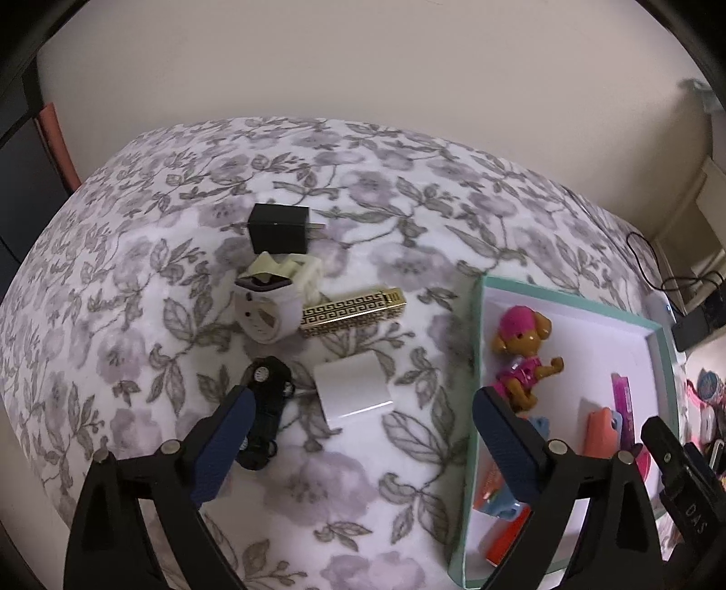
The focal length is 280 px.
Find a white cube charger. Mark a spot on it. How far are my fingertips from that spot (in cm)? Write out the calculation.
Where the fingertips would meet: at (361, 384), depth ≈ 13.1 cm
White cube charger: at (354, 394), depth ≈ 16.2 cm
Ahead = object depth − fingertip depth = 16.2 − 13.1 = 3.1 cm
Right of the fingertips ≈ -0.4 cm
Down from the fingertips ≈ 1.4 cm
Total distance = √(ahead² + right² + down²) = √(3.1² + (-0.4)² + 1.4²) = 3.4 cm
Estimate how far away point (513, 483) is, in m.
0.07
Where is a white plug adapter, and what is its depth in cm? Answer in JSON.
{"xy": [263, 315], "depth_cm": 17.8}
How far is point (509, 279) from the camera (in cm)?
20.8
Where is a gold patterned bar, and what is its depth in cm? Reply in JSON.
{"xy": [351, 311], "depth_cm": 19.8}
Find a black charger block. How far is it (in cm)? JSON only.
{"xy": [279, 229], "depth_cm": 21.9}
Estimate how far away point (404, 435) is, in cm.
17.5
